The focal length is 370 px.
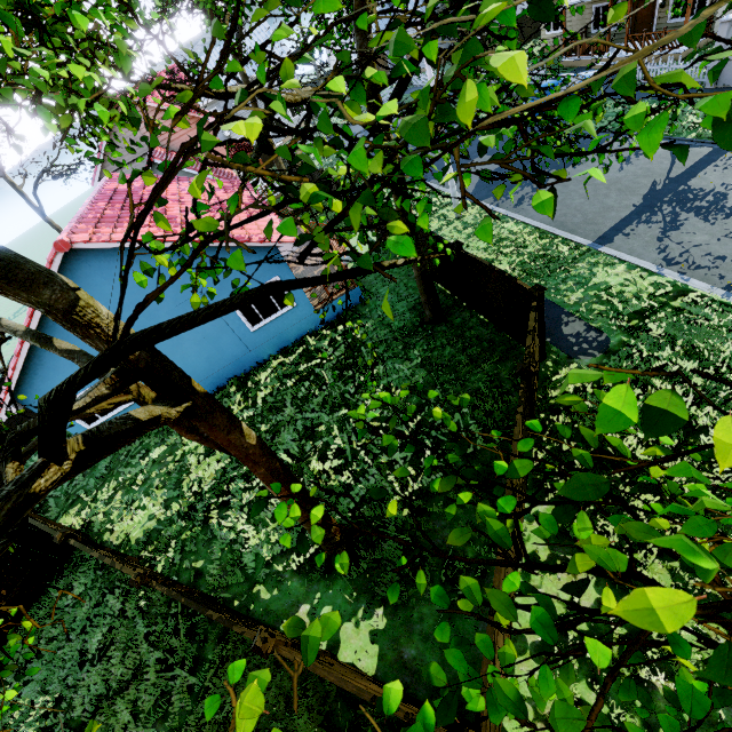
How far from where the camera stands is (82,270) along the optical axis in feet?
35.4

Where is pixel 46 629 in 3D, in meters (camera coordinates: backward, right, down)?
(-10.20, -8.90, 7.34)

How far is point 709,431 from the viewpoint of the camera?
25.6 feet

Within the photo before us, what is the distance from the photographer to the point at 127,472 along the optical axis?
43.5 feet

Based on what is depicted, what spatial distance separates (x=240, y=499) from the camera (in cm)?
1100

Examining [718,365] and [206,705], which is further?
[718,365]

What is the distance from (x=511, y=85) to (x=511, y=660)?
119 inches

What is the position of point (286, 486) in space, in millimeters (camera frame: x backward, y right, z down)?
(-6133, -1332, 2022)

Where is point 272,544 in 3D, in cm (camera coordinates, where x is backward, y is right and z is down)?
(-927, -236, 453)

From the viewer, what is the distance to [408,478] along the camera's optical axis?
926 cm

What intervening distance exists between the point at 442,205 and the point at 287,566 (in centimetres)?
1730

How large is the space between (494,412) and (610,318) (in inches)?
176

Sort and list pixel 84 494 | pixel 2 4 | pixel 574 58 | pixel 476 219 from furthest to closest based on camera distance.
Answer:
pixel 574 58 → pixel 476 219 → pixel 84 494 → pixel 2 4

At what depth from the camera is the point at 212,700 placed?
135 centimetres

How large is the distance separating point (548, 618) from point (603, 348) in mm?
10686

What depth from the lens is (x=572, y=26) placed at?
84.2 ft

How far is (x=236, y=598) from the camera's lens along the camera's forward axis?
28.4ft

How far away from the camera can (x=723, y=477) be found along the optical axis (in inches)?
280

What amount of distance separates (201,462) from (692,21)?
45.9ft

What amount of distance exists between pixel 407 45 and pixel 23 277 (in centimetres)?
340

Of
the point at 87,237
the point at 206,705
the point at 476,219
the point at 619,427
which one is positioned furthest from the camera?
the point at 476,219

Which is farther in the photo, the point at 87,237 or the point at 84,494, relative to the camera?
the point at 84,494

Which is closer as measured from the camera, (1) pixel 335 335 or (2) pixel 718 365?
(2) pixel 718 365
